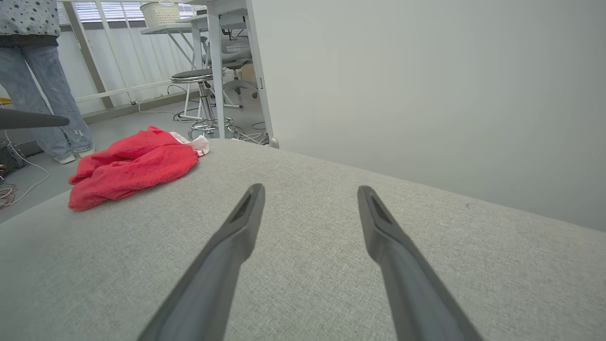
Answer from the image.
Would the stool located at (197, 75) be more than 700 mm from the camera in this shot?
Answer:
yes
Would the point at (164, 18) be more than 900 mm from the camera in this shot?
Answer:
yes
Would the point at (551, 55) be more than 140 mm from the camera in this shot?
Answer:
yes
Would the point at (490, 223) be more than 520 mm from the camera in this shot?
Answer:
no
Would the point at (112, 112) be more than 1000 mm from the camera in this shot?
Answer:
yes
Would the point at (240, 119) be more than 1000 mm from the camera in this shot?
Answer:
yes
